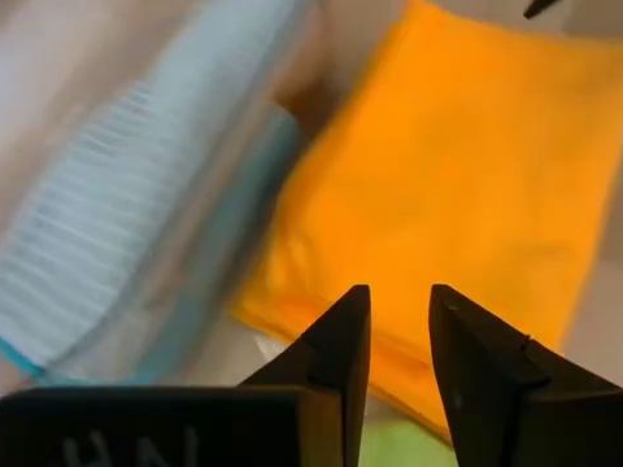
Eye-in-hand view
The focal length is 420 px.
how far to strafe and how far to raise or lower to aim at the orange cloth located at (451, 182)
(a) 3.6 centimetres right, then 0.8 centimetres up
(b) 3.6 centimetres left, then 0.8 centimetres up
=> (a)
